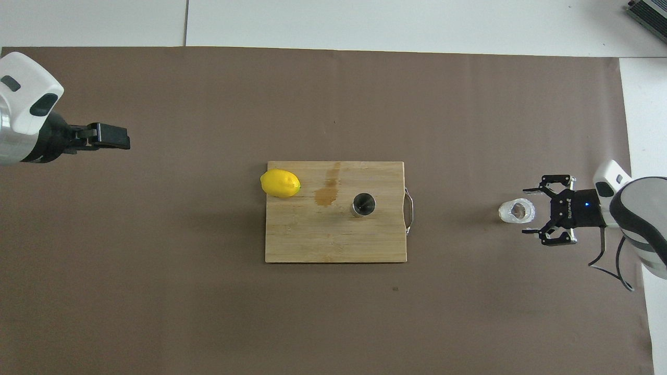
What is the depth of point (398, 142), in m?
0.897
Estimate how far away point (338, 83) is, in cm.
92.4
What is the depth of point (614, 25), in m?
0.960
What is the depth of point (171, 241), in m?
0.853
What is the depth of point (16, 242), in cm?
85.3
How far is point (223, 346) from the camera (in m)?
0.824
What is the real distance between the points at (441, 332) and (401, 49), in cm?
71.4
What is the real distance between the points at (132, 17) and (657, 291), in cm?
148.3
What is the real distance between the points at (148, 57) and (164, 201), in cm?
38.7
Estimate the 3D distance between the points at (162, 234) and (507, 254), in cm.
82.8
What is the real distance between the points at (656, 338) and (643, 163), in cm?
42.0
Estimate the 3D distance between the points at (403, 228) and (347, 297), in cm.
21.0
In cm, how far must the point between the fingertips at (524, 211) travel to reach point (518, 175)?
11.5
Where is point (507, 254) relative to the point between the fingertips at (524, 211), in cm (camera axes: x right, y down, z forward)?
-1.9, 10.7, 4.2
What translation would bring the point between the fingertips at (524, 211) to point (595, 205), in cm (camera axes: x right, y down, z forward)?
5.2, -2.0, -15.1
